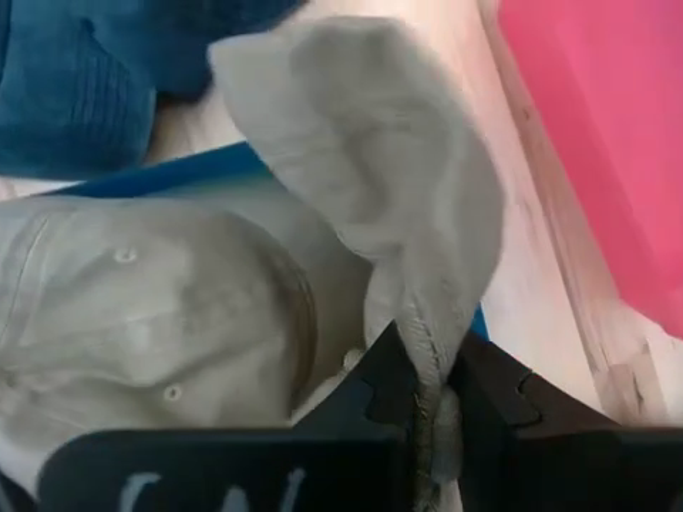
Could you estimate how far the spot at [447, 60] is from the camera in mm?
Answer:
About 297 mm
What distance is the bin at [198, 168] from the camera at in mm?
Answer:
About 274 mm
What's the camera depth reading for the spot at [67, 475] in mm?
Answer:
About 36 mm
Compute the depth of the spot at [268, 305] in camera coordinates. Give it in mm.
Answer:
About 216 mm
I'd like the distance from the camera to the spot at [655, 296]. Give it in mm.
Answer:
About 303 mm
